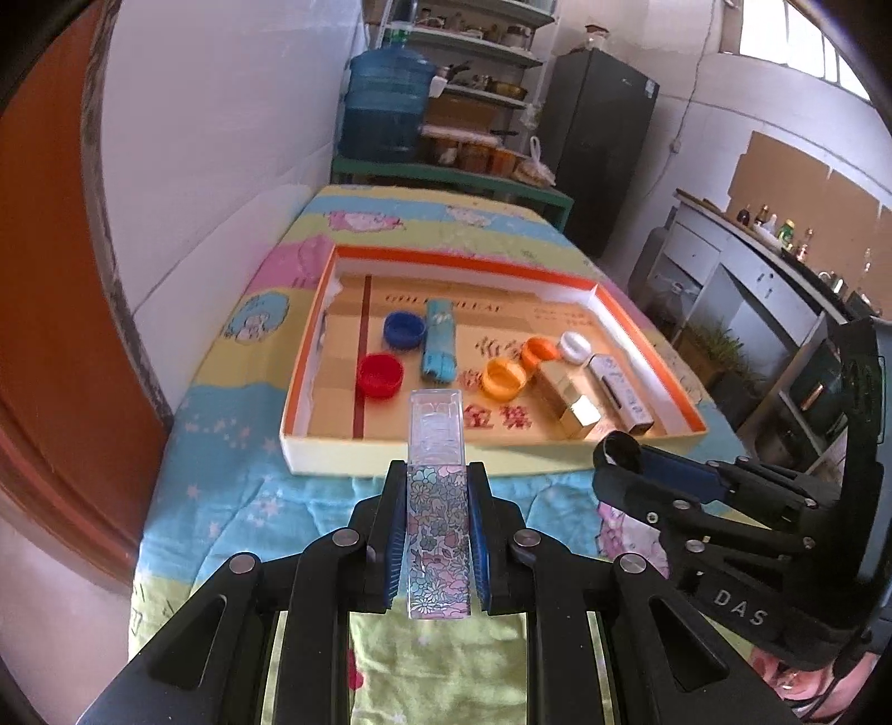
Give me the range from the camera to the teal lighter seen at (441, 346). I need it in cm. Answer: About 24.5 cm from the camera.
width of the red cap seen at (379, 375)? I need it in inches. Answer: About 1.2 in, judging by the image.
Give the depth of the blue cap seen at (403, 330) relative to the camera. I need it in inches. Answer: Somewhere near 10.1 in.
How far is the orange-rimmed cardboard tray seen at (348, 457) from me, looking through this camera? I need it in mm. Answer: It's 162 mm away.
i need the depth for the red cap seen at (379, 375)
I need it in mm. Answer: I'd estimate 223 mm.
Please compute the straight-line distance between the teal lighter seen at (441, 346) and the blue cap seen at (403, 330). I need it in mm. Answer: 33 mm
